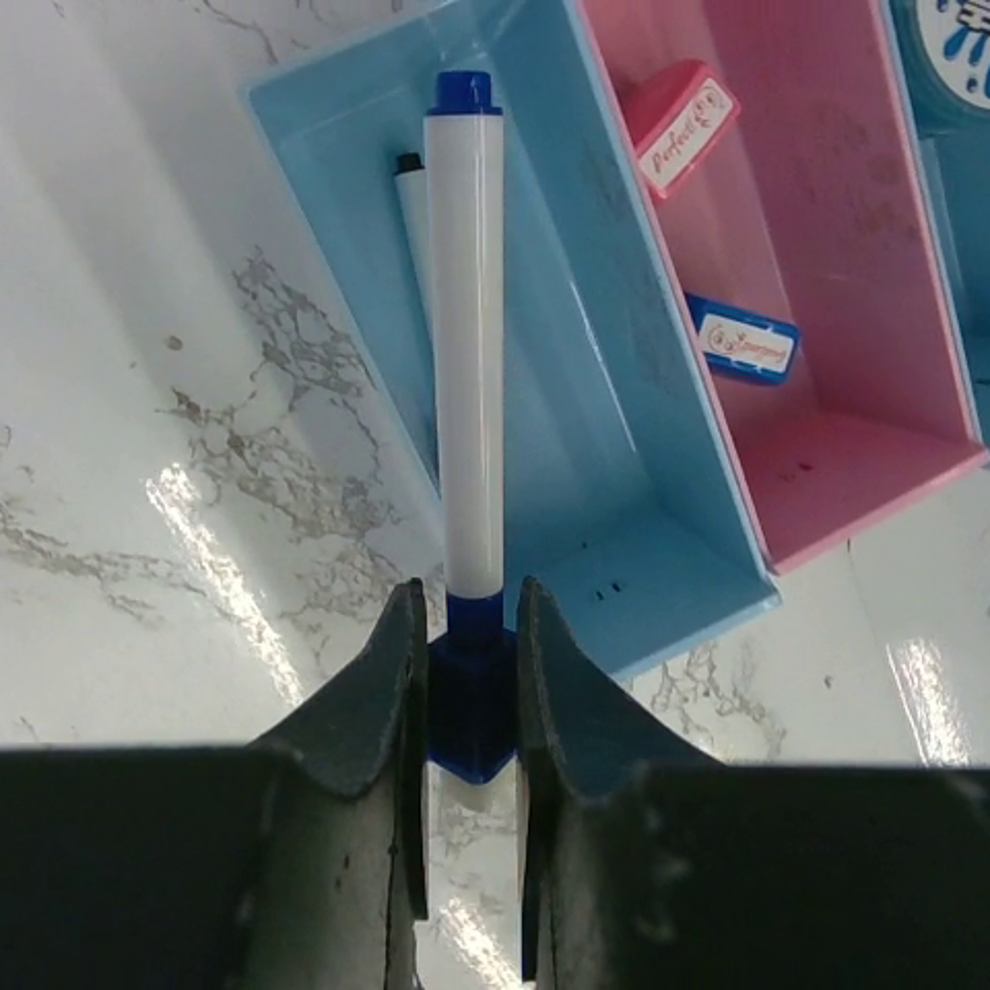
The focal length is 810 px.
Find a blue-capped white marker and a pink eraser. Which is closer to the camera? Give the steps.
Blue-capped white marker: pixel (465, 124), depth ~ 9.5 cm
Pink eraser: pixel (679, 112), depth ~ 20.5 cm
Comparison: 9.5 < 20.5
Closer to the camera: blue-capped white marker
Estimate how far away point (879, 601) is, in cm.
33.3
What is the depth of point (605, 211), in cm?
20.7
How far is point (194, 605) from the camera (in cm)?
25.9
